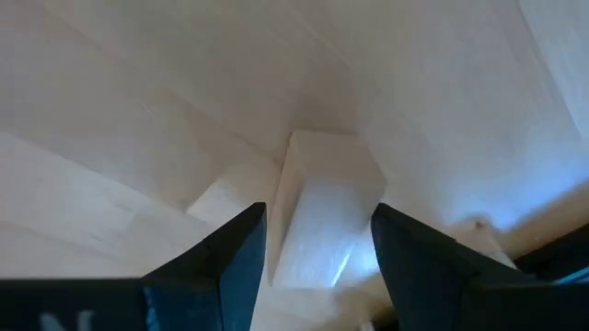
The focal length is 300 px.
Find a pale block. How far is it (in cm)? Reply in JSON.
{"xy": [332, 184], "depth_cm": 9.6}
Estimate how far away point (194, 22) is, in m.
0.090
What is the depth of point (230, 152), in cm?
12.1
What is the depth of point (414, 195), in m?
0.155
